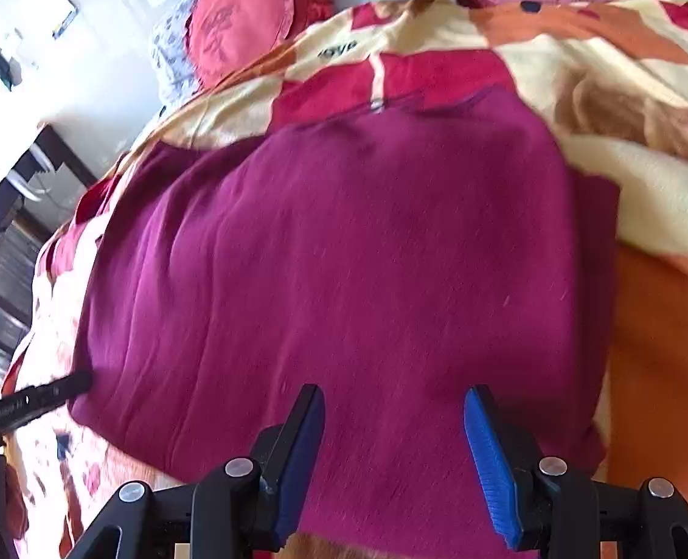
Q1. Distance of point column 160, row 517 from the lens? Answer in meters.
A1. 0.064

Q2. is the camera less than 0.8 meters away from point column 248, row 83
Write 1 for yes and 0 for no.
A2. 1

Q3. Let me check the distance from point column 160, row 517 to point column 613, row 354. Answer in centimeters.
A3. 18.6

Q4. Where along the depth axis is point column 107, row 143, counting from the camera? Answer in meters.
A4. 1.422

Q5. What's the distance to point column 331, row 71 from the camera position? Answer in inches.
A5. 15.3

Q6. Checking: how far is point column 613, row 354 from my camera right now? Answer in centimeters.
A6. 14.1

